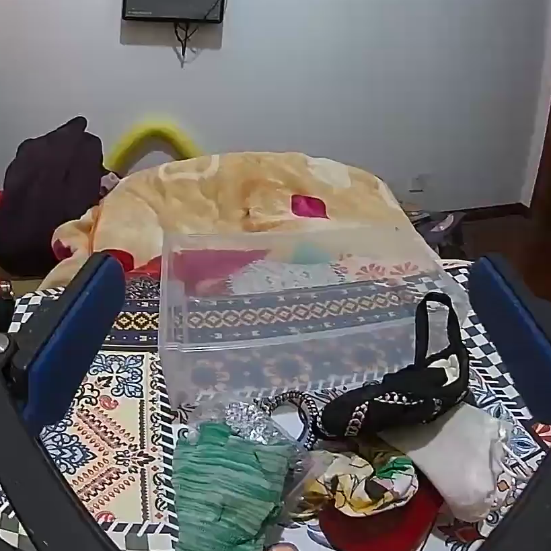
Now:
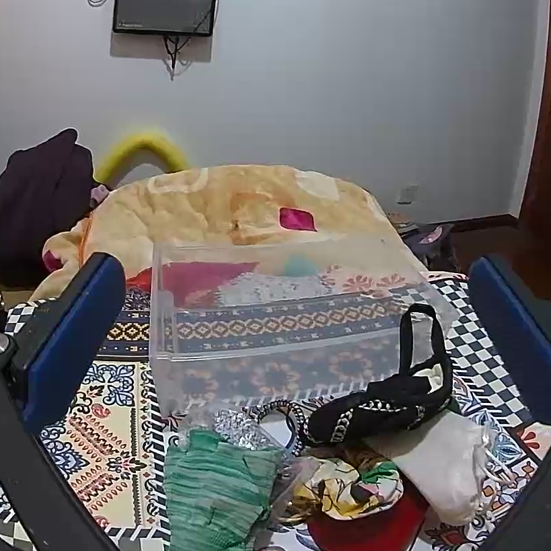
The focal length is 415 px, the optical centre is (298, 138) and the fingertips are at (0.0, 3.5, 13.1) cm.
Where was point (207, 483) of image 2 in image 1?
[217, 478]
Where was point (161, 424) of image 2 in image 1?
[170, 416]
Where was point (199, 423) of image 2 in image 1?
[209, 415]
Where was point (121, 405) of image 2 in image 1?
[129, 396]
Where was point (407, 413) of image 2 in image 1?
[423, 406]
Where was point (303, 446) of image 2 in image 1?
[316, 439]
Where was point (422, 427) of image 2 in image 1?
[437, 420]
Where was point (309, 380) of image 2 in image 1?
[322, 371]
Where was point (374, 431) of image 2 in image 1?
[389, 425]
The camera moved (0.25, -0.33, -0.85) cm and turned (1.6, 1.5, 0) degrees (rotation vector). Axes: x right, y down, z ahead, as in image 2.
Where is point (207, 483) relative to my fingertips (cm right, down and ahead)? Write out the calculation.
Same point in image 1: (217, 478)
Lens distortion: too large to triangulate
Depth by eye: about 17.1 cm
Right of the camera: about -5.2 cm
Down from the camera: about 19.7 cm
Offset = (right, down, depth) - fingertips = (-5.2, 19.7, 17.1) - (0.0, 3.5, 13.1) = (-5.2, 16.2, 4.0) cm
Between the fingers? no
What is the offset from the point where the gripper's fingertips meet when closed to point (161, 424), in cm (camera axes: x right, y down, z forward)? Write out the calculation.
Same point in image 1: (170, 416)
Lens distortion: too large to triangulate
Depth by eye: about 25.4 cm
Right of the camera: about -10.7 cm
Down from the camera: about 22.3 cm
Offset = (right, down, depth) - fingertips = (-10.7, 22.3, 25.4) - (0.0, 3.5, 13.1) = (-10.7, 18.8, 12.3) cm
Between the fingers? no
